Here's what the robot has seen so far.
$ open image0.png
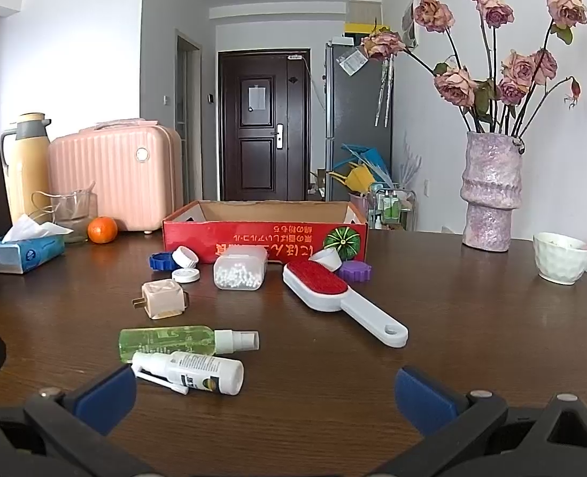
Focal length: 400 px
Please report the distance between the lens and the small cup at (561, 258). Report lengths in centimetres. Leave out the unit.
55.3
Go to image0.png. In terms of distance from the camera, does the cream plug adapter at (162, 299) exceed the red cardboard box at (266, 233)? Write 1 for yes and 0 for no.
0
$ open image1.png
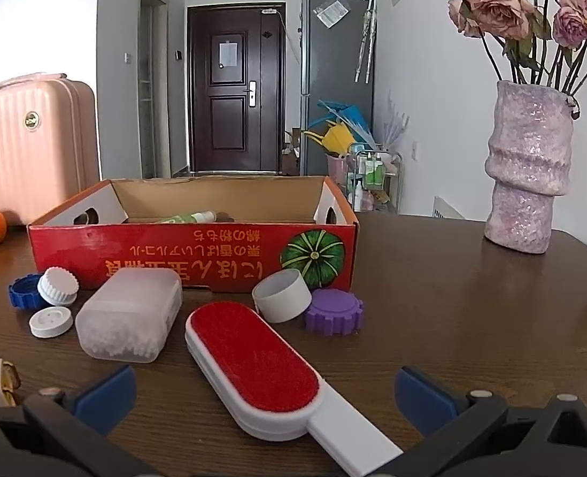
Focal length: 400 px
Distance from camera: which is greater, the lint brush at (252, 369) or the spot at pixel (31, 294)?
spot at pixel (31, 294)
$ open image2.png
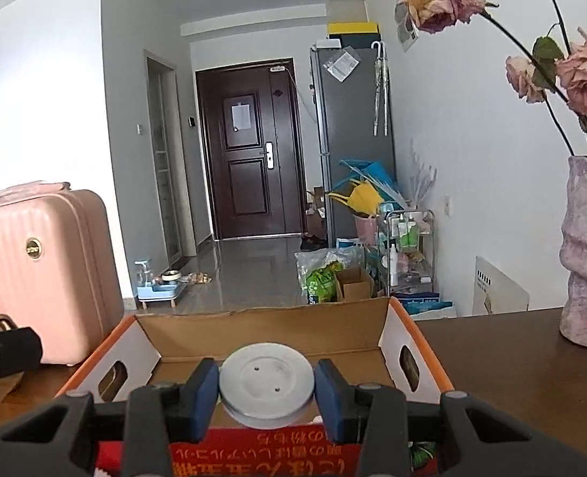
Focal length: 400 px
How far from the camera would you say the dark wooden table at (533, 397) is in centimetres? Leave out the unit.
34.1
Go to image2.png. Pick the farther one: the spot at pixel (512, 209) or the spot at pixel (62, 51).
spot at pixel (62, 51)
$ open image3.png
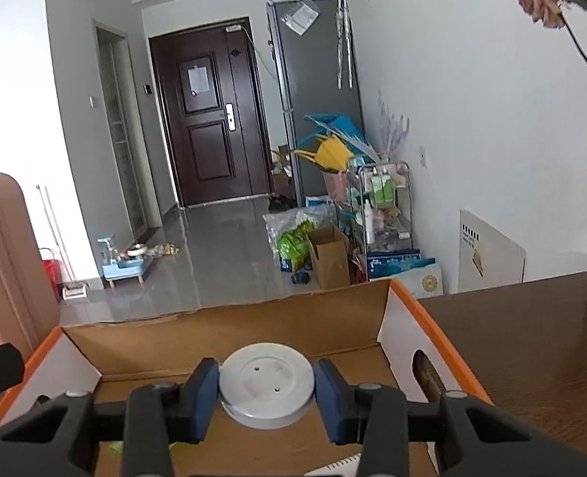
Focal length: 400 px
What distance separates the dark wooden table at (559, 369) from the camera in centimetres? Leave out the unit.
29.0
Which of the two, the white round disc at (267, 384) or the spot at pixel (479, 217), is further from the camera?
spot at pixel (479, 217)
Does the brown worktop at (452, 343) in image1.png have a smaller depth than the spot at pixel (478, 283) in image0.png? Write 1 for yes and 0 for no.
1
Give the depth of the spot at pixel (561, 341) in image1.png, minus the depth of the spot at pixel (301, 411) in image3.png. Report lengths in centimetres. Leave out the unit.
18.9
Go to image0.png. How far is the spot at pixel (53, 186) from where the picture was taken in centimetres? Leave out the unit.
80.4
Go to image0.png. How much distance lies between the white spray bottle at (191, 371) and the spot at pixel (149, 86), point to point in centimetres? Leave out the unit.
325.9
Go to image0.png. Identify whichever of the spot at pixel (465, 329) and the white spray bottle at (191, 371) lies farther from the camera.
spot at pixel (465, 329)
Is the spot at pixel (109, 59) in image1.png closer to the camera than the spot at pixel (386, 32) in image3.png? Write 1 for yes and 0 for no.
0
